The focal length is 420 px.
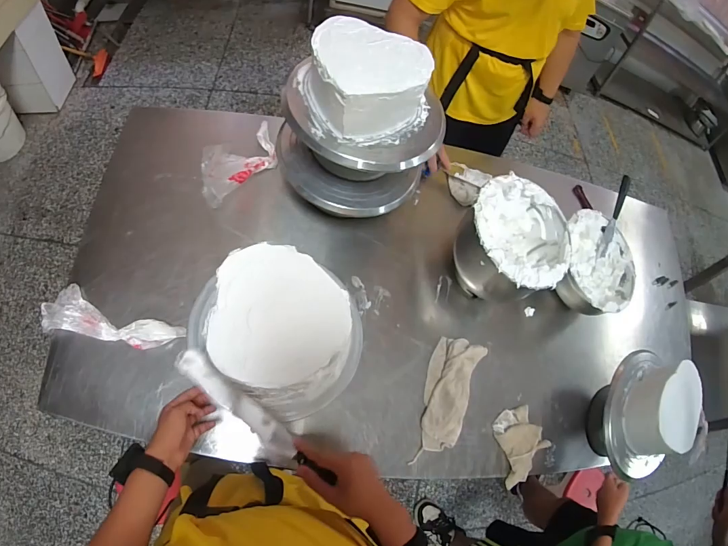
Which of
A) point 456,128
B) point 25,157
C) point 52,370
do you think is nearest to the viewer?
point 52,370

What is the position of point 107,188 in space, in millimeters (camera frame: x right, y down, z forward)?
(-573, -194, 803)

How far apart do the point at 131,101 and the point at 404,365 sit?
1.844m

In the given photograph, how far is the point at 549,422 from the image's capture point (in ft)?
2.783

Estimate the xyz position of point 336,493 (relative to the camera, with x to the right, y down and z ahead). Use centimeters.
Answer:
(-1.9, 27.3, 47.0)

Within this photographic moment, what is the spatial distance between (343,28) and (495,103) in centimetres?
58.2

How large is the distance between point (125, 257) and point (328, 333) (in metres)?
0.481

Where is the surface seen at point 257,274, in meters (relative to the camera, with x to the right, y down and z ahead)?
(-0.154, 0.002, 0.594)

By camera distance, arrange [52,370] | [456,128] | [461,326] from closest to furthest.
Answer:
[52,370] → [461,326] → [456,128]

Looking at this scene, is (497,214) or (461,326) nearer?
(497,214)

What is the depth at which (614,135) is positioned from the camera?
7.638 ft

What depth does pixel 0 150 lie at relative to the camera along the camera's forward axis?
1.355 metres

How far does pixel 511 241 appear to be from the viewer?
88.9 centimetres

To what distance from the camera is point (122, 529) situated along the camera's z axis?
38.9cm

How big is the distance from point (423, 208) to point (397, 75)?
416 mm

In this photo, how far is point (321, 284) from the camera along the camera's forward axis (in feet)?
1.993

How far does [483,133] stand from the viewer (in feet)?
3.998

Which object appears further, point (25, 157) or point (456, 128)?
point (25, 157)

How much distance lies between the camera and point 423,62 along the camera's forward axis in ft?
2.002

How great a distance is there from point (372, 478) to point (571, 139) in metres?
2.411

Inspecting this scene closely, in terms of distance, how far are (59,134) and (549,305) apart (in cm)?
216.7

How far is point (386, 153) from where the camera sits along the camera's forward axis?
26.06 inches
